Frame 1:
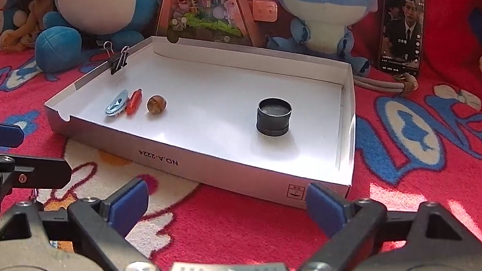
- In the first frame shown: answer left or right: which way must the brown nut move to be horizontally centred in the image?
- right
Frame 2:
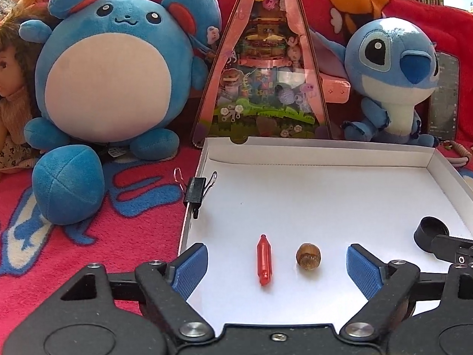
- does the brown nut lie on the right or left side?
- right
